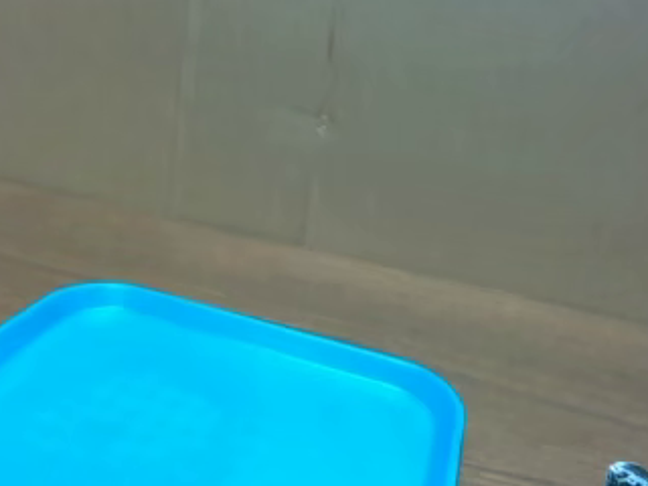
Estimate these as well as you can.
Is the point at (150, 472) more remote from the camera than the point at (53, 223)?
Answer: No.
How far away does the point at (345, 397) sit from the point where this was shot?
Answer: About 0.43 meters from the camera.
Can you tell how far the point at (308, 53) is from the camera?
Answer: Close to 0.59 meters.
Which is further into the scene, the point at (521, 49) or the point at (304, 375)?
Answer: That would be the point at (521, 49).
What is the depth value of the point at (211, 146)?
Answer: Roughly 0.65 meters.
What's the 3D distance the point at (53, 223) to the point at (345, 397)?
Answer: I'd say 0.36 meters.
